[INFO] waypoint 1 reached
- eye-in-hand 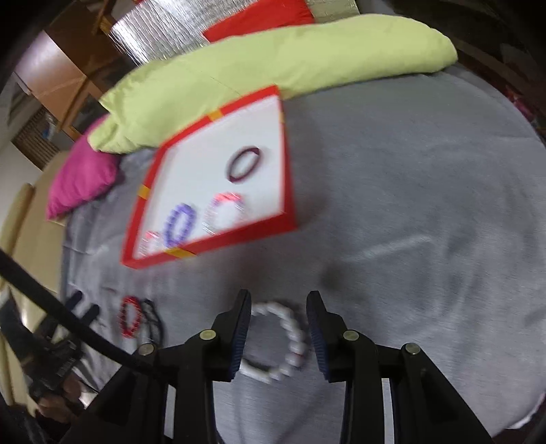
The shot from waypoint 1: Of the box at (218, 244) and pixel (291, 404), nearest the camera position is pixel (291, 404).
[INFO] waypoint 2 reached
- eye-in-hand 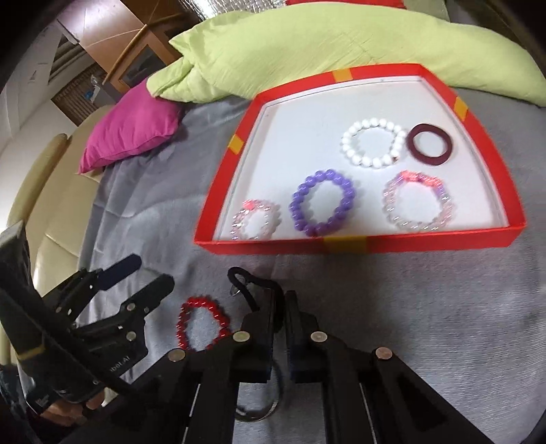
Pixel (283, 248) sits 15 cm from the camera.
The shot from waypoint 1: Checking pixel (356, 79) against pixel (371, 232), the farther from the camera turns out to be pixel (356, 79).
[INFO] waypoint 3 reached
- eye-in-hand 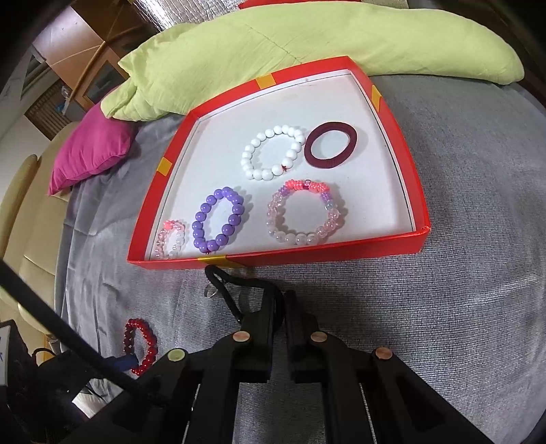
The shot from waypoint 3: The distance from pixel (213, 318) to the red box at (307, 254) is 9 cm.
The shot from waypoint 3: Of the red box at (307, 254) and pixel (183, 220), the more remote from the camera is pixel (183, 220).
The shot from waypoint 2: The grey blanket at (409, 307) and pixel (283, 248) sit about 10 cm from each other.
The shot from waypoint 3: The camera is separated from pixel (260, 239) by 15 cm.
